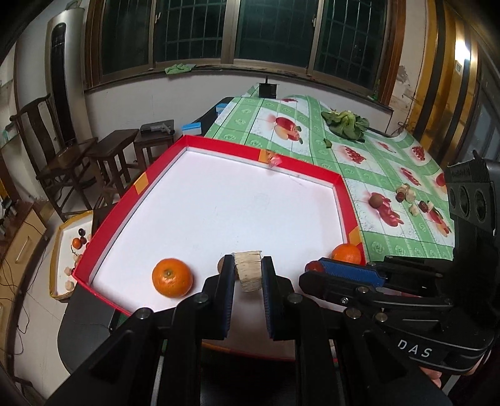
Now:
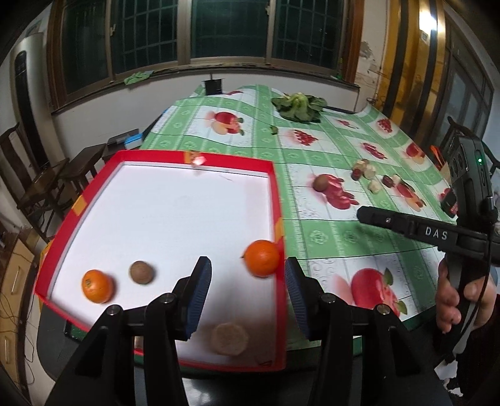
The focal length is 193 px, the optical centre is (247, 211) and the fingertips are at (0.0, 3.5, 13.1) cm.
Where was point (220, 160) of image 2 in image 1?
[294, 165]
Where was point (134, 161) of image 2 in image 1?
[200, 149]
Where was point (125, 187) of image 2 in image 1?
[192, 174]
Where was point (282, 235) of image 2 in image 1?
[360, 242]
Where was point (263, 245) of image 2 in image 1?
[350, 248]
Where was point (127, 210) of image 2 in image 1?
[198, 198]
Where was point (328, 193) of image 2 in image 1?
[380, 210]
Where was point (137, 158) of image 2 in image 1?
[203, 146]
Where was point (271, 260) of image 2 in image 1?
[358, 263]
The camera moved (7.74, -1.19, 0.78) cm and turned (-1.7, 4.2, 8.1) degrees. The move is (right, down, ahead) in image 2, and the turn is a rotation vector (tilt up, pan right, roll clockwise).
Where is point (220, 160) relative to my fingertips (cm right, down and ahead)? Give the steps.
Match in image 1: (294, 165)
Lens distortion: small
Corrected for the turn = (294, 165) rotated by (1.7, -4.2, -8.1) degrees = (272, 154)
Shift in x = 272 - 220 = 52 px
Pixels from centre = 272 - 247 = 25 px
Depth = (focal length × move right - pixels from centre × move ahead) / shift = (193 × 7.74 - 25 × 0.78) / 52 = (1493.82 - 19.5) / 52 = 1474.32 / 52 = 28.4 cm
Right of the camera ≈ -4.2 cm
Down from the camera ≈ -7.6 cm
From the fingertips = (right, down, depth) - fingertips = (-4.2, -7.6, 28.4) - (0.0, 3.5, 13.1) = (-4.2, -11.1, 15.3) cm
Between the fingers? no
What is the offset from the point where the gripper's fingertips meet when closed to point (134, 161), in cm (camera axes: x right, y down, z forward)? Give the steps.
Match in image 1: (200, 149)
Lens distortion: too large to triangulate
Estimated depth ≈ 27.2 cm
Right of the camera ≈ -18.7 cm
Down from the camera ≈ -8.2 cm
From the fingertips = (right, down, depth) - fingertips = (-18.7, -8.2, 27.2) - (0.0, 3.5, 13.1) = (-18.7, -11.7, 14.1) cm
Between the fingers? no
